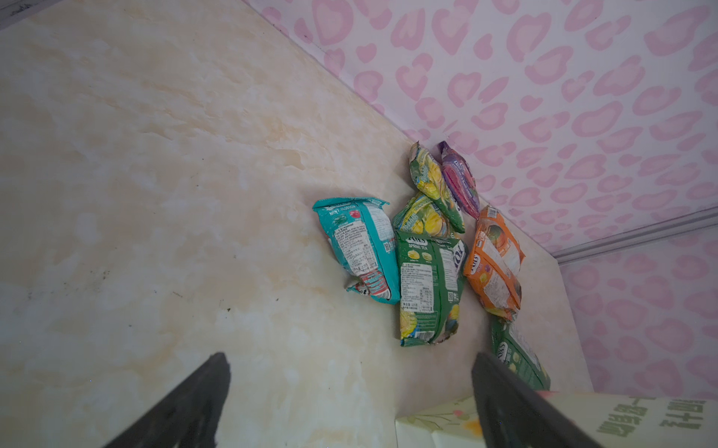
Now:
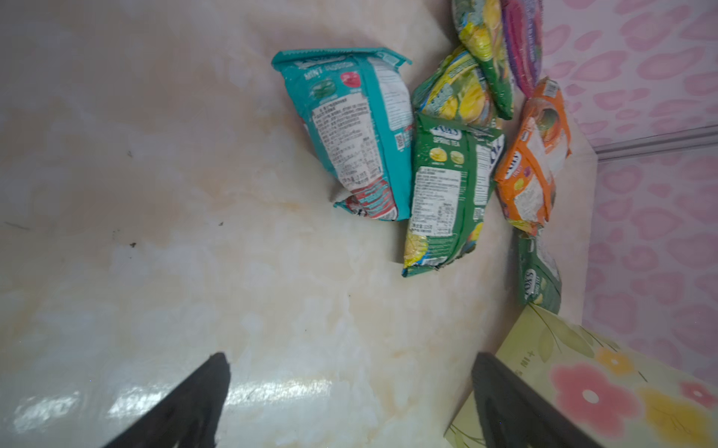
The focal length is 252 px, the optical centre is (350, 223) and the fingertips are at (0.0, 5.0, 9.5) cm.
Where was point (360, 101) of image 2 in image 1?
[361, 225]
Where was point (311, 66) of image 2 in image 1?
[333, 208]
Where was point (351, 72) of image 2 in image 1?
[355, 210]
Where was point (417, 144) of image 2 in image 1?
[399, 249]
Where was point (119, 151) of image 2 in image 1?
[229, 254]
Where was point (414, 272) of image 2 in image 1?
[410, 342]
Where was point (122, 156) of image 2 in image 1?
[230, 257]
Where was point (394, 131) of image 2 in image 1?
[382, 241]
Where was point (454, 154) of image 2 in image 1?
[424, 254]
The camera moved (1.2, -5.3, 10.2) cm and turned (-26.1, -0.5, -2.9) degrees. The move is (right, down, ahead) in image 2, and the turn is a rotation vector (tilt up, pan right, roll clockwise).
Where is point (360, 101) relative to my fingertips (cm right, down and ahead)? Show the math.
In image 1: (361, 225)
Lens distortion: small
Corrected for the turn = (361, 225) rotated by (26.1, 0.5, 2.9) degrees = (368, 103)
Shift in x = 368 - 360 = 8 px, too small to triangulate
Estimated depth: about 18.6 cm
Right of the camera: about 0.7 cm
Down from the camera: about -8.4 cm
From the fingertips = (right, down, depth) - fingertips = (0.7, -8.4, 18.6) - (0.0, 5.0, 9.5) = (0.7, -13.4, 9.1) cm
If I closed now, would that point be between the fingertips? no
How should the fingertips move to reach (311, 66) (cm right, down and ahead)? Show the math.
In image 1: (333, 208)
Lens distortion: small
Corrected for the turn = (333, 208) rotated by (26.1, 0.5, 2.9) degrees = (337, 80)
Shift in x = 337 - 311 = 26 px
Pixels from centre = 337 - 350 = -13 px
Depth = (focal length * move right - pixels from centre * move ahead) / shift = (252 * 1.2 - (-13) * 10.2) / 26 = (302.4 - (-132.6)) / 26 = 435 / 26 = 16.7 cm
Right of the camera: about -2.6 cm
Down from the camera: about -9.8 cm
From the fingertips = (right, down, depth) - fingertips = (-2.6, -9.8, 16.7) - (0.0, 5.0, 9.5) = (-2.6, -14.8, 7.2) cm
If I closed now, would that point be between the fingertips? no
